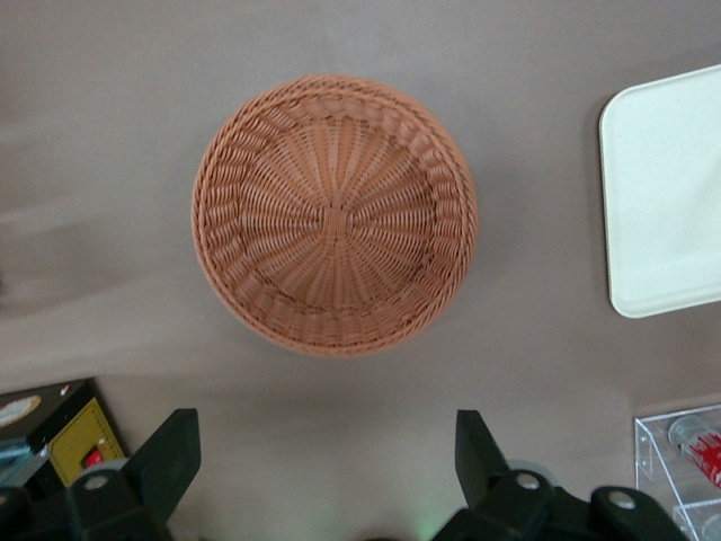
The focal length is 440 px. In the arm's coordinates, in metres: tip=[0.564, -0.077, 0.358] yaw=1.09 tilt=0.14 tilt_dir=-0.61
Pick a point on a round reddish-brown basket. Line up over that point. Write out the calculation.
Round reddish-brown basket: pixel (336, 213)
Where the gripper would land: (356, 230)
Error right in the image ≈ -0.021 m
Error up in the image ≈ 0.019 m
Image right, in the arm's axes = (cos(yaw), sin(yaw)) = (cos(1.09), sin(1.09)) = (0.462, 0.887)
Image up, in the arm's axes = (-sin(yaw), cos(yaw)) = (-0.887, 0.462)
Move = error right · image right + error up · image up = -0.021 · (0.462, 0.887) + 0.019 · (-0.887, 0.462) = (-0.027, -0.010) m
Goal = tip + move = (0.564, -0.077) + (-0.027, -0.010) = (0.537, -0.087) m
Length of the move = √((-0.027)² + (-0.010)²) = 0.029 m
Lined up to begin with (within 0.02 m)? 0.029 ≥ 0.02, so no
